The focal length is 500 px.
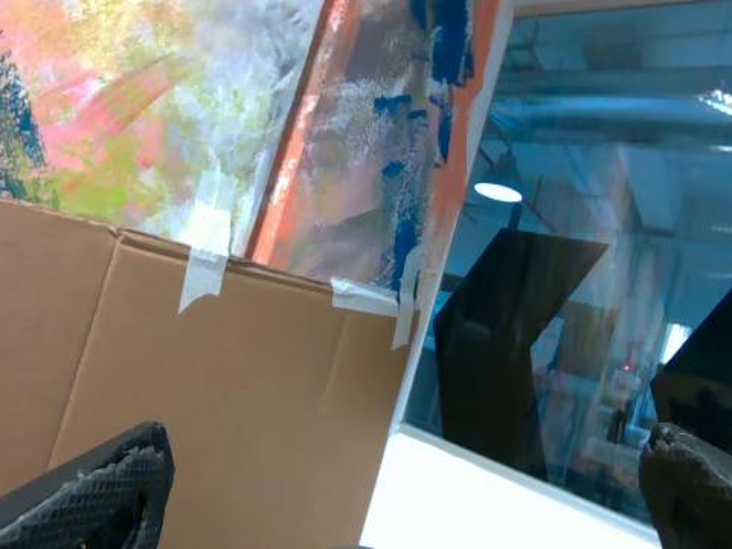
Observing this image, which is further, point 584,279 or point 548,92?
point 548,92

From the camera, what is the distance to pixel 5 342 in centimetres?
44.2

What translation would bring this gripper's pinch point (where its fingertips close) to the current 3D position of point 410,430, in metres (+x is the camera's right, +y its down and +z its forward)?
(0.083, 0.273, 0.872)

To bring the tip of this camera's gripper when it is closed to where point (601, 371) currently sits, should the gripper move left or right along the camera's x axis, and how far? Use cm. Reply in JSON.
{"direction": "right", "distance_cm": 38.3}

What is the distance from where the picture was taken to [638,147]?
2.642ft

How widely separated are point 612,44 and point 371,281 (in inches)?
23.70

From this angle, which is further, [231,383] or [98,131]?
[231,383]

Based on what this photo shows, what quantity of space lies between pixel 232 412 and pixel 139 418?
0.123 metres

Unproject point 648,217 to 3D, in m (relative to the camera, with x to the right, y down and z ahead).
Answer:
(0.468, -0.095, 0.782)

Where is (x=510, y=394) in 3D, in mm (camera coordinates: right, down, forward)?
(259, 215, 870)

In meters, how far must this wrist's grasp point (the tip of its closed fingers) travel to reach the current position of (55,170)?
0.471

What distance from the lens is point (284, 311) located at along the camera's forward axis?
681mm

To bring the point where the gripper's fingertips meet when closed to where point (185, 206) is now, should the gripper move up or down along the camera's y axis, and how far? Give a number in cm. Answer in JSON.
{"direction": "up", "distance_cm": 10.8}

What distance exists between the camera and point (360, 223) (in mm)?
769

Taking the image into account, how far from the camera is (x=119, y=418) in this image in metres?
0.532

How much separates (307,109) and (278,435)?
17.80 inches

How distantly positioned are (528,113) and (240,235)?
0.612 m

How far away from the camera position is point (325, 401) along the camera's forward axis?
0.781 metres

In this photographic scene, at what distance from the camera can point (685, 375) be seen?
0.722 meters

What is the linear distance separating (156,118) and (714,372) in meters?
0.816

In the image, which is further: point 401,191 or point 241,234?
point 401,191

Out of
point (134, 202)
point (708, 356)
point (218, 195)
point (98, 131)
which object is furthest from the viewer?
point (708, 356)

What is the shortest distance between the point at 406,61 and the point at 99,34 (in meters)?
0.453

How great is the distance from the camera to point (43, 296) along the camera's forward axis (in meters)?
0.458

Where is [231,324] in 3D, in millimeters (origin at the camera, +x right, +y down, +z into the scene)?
(-163, 61, 619)

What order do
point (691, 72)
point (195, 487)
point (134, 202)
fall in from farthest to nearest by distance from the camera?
point (691, 72) > point (195, 487) > point (134, 202)

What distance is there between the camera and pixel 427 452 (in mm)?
945
